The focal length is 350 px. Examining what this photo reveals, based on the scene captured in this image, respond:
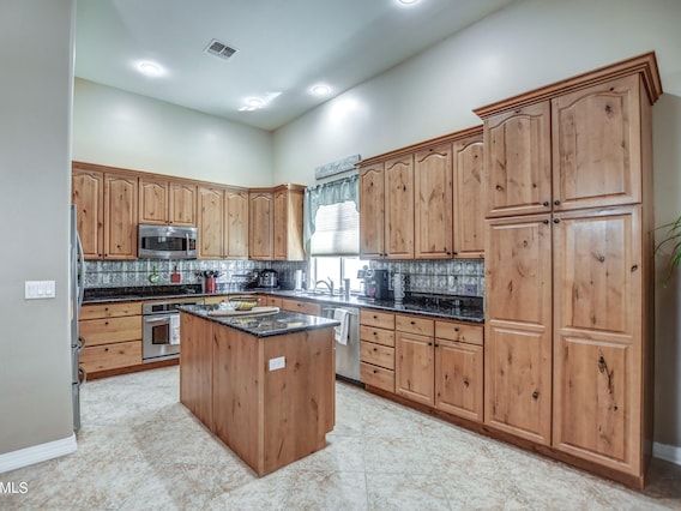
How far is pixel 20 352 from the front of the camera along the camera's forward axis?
2307 millimetres

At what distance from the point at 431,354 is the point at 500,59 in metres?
2.77

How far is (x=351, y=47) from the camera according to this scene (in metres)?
3.81

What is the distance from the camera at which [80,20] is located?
328cm

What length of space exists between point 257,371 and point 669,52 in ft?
11.5

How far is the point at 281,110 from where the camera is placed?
17.8 feet

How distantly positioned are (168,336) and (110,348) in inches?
24.8

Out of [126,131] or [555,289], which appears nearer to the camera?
[555,289]

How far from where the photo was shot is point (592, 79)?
7.50 feet

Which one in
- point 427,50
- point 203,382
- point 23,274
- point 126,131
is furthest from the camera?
point 126,131

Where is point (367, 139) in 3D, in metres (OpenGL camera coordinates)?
(0.34, 1.49, -4.55)

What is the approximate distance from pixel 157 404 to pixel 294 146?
415cm

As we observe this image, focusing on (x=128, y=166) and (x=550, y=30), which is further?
(x=128, y=166)

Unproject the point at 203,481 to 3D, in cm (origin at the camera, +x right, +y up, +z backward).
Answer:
(-84, -138, -213)

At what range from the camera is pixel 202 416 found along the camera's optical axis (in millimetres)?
2909

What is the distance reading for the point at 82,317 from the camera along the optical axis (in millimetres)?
3779

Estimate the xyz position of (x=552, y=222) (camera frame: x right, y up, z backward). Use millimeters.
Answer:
(1425, 223, -2449)

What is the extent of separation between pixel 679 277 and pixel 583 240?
775mm

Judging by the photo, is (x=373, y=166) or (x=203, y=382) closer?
(x=203, y=382)

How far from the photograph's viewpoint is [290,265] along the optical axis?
5.70 metres

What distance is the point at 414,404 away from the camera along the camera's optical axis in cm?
328

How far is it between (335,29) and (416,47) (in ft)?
3.12

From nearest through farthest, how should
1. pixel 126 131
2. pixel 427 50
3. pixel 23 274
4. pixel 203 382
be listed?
pixel 23 274 → pixel 203 382 → pixel 427 50 → pixel 126 131
